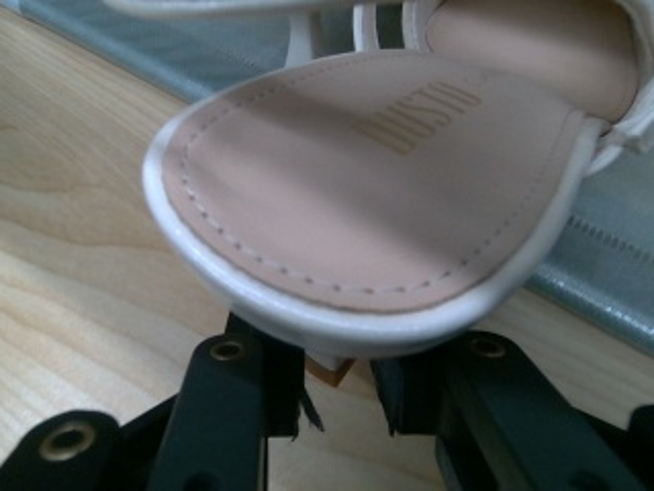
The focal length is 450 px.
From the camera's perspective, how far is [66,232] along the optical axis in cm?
15.5

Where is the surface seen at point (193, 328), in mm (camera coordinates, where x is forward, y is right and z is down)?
(138, -42, 26)

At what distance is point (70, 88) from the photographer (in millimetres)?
183

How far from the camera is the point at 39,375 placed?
0.438ft

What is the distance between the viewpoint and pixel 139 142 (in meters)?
0.170

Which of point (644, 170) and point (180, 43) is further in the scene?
point (180, 43)

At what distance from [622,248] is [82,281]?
6.82 inches

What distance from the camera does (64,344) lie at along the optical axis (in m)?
0.137

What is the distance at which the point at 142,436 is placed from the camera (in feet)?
0.203

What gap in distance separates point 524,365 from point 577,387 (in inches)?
2.80

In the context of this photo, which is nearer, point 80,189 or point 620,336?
point 620,336

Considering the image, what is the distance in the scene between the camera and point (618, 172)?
5.97 inches

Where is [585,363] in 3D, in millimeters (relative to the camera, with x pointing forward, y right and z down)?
(129, 72, 33)

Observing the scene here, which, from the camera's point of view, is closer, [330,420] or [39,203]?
[330,420]

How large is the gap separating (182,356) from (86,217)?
66 mm

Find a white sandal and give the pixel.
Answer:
(352, 193)

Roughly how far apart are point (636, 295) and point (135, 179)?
0.168 meters

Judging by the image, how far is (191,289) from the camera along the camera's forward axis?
143 millimetres
